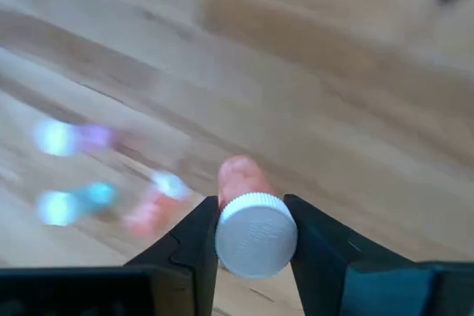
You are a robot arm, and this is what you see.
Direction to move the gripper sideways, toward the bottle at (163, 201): left.
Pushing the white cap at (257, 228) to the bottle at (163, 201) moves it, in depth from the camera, farther
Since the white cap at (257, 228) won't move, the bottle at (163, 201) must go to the right in the image to meet it.
